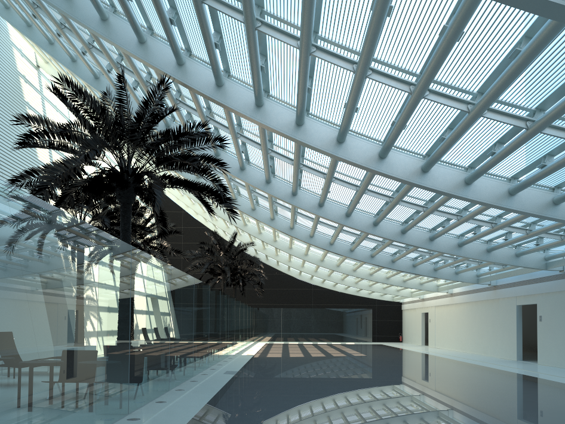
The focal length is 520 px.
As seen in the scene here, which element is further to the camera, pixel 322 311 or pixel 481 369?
pixel 322 311

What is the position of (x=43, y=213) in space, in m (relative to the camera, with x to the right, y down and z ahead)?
(-2.40, 0.02, 5.31)

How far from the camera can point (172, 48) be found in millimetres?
11273

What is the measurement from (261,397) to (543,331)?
1311cm

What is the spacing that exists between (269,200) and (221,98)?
27.9 ft

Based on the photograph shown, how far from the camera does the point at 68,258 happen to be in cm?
586

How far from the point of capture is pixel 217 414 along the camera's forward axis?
805 centimetres

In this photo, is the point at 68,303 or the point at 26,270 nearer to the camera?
the point at 26,270

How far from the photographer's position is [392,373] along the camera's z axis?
49.7ft

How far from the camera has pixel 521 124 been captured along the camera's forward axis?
8.53 metres

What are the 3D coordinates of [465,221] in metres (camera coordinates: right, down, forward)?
(4.91, 0.27, 14.11)

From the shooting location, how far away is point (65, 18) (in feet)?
46.1

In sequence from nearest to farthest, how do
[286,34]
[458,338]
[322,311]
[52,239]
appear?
1. [52,239]
2. [286,34]
3. [458,338]
4. [322,311]

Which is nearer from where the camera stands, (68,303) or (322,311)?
(68,303)

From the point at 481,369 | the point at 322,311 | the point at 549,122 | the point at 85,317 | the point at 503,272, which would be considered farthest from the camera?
the point at 322,311

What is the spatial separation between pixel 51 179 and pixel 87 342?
593cm

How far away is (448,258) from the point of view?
66.6 ft

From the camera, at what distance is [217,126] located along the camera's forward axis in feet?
49.2

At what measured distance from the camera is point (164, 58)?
12.0 m

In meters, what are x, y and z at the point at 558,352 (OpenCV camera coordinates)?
(9.51, 4.78, 17.34)

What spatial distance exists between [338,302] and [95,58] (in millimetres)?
29548

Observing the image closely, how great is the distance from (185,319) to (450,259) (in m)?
11.9

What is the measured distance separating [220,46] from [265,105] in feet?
4.84
